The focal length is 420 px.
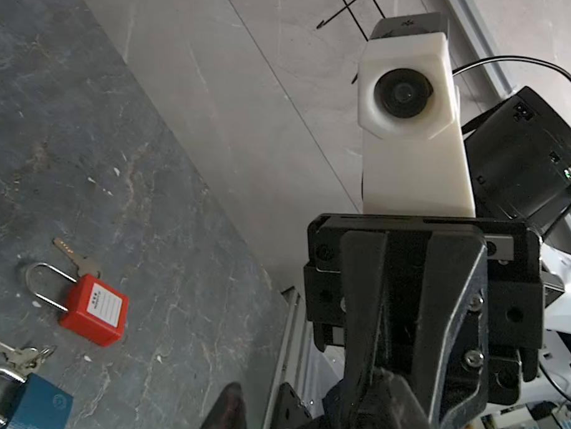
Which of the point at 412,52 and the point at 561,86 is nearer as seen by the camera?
the point at 412,52

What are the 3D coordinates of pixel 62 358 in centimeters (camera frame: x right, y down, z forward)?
(-16.7, 9.9, 34.1)

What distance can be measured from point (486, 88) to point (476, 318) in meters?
0.570

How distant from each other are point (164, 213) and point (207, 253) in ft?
0.276

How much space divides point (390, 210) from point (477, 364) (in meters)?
0.066

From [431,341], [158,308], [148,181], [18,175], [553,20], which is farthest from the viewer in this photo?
[553,20]

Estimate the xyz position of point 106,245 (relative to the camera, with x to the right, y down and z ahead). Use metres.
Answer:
(-0.176, 0.026, 0.435)

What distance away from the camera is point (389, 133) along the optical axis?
0.161 meters

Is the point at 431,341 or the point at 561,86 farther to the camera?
the point at 561,86

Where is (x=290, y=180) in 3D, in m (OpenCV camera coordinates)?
(0.012, -0.060, 0.729)

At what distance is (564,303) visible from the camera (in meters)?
0.328

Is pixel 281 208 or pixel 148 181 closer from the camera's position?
pixel 148 181

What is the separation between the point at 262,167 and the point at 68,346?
1.434 feet

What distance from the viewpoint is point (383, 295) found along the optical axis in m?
0.150

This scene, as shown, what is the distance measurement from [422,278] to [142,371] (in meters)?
0.323

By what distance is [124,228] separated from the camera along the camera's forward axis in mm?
469

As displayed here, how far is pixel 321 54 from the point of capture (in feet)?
2.137

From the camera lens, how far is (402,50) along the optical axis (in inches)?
5.69

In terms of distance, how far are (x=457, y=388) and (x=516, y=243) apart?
59 millimetres

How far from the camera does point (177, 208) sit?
0.577m

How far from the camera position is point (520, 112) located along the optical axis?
0.213 metres

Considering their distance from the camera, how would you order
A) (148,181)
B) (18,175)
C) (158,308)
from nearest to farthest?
(18,175), (158,308), (148,181)

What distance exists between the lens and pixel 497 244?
172 mm
